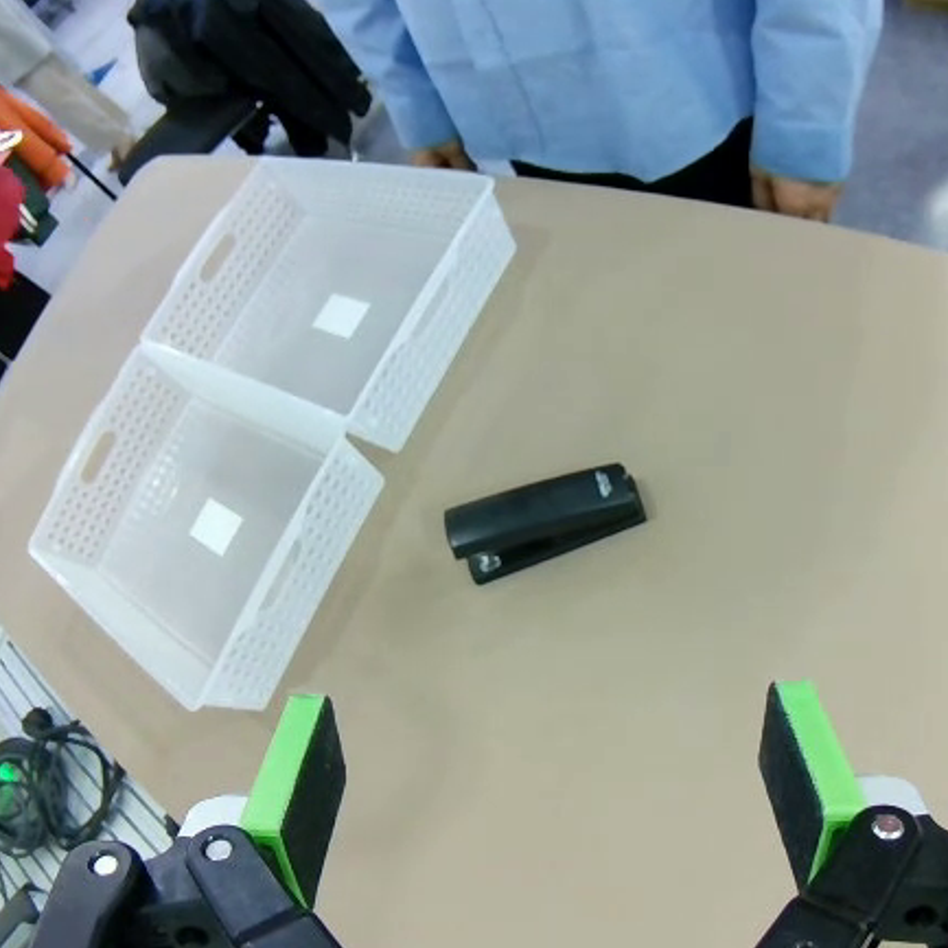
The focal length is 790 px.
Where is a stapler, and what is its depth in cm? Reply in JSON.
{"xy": [544, 522], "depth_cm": 46.3}
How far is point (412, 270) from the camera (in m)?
0.647
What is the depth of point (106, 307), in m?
0.839
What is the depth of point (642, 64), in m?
0.551
